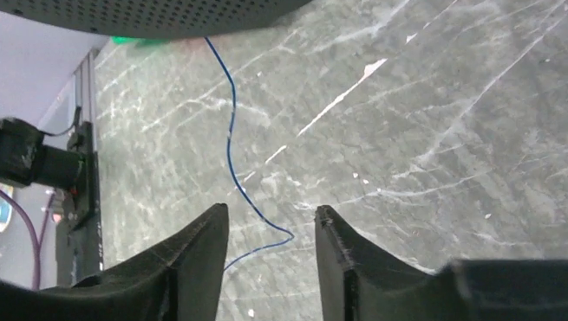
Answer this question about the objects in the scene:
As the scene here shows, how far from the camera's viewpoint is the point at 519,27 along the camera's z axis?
0.809ft

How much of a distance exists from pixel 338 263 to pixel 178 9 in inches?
4.88

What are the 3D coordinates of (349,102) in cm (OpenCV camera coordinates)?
(5.5, -4.9, 31.8)

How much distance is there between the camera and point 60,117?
0.780 m

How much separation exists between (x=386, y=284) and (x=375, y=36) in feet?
0.943

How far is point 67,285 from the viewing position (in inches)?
20.88

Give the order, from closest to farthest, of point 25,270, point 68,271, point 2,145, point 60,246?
point 2,145 → point 68,271 → point 60,246 → point 25,270

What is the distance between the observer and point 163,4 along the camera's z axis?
0.153 metres

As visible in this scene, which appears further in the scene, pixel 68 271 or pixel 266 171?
pixel 68 271

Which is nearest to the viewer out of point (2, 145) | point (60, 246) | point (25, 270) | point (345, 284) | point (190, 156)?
point (345, 284)

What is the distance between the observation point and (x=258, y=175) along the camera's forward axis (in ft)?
1.181

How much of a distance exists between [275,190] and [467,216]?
163 millimetres

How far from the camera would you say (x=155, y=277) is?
0.076 m

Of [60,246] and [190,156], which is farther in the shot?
[60,246]

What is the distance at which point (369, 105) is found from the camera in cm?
30.3

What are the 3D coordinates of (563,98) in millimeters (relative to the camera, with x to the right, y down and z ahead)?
(164, -37, 218)

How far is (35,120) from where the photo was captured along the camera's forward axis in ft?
2.822

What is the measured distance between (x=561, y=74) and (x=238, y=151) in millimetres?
272

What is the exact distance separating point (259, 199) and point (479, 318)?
1.057 feet

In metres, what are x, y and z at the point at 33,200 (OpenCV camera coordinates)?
(-0.490, 0.078, 0.731)

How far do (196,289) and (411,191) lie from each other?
0.200 metres

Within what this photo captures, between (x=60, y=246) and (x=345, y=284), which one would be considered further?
(x=60, y=246)

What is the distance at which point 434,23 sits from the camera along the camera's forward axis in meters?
0.288
